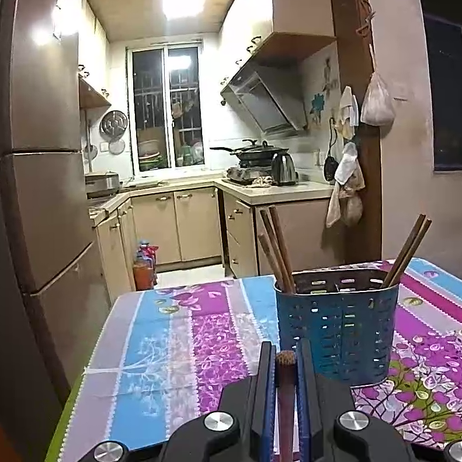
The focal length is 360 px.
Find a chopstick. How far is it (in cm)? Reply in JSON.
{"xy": [406, 257], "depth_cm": 41.9}
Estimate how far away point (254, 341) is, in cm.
58.0
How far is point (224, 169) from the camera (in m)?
3.52
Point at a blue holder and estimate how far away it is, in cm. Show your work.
Position in the image: (344, 311)
Edge pixels: (278, 325), (393, 328)
Span in pixels = sqrt((393 - 278)**2 + (328 - 325)**2) = 115 px
Real span ~ 14.3 cm
Distance from the camera = focal length * real span / span in pixels = 360 * 14.3 / 115 = 44.8 cm
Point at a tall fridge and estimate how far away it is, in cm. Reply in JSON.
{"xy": [16, 94], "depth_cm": 63.2}
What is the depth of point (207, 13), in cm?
262.6
